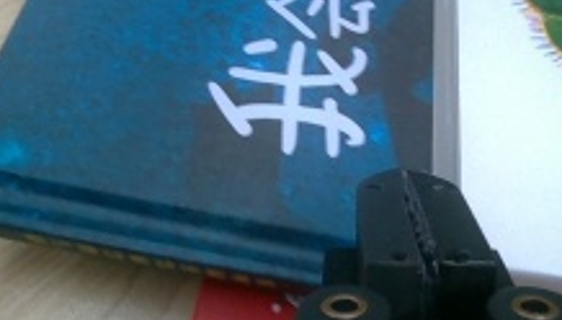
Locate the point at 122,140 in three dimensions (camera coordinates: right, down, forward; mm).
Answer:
(-31, -4, 117)

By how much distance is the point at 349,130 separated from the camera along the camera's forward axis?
12.3 centimetres

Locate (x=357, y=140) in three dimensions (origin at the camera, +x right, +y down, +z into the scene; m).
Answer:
(0.017, -0.004, 0.122)

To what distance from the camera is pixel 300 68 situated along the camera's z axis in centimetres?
13.0

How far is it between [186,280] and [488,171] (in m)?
0.074

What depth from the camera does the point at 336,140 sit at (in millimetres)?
121

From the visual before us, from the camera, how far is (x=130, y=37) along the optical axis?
0.130m

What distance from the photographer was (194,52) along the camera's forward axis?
12.9 centimetres

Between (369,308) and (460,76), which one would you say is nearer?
(369,308)

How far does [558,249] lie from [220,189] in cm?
6.5

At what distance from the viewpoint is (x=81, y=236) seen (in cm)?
10.8

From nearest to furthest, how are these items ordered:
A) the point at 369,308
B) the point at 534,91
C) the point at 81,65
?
the point at 369,308 → the point at 534,91 → the point at 81,65

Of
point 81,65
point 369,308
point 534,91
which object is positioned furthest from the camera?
point 81,65

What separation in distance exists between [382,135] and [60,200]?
66 mm

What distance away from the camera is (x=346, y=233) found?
10.9cm

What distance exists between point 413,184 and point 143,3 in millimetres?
77

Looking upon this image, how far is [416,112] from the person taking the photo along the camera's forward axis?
0.126 meters

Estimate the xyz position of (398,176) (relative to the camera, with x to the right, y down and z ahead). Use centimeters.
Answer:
(2.2, 0.3, 10.4)

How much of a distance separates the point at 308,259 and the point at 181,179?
3.0cm

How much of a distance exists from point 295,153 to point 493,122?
41mm

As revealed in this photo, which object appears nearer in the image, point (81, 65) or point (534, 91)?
point (534, 91)

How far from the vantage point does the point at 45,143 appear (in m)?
0.116

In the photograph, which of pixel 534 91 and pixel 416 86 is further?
pixel 416 86
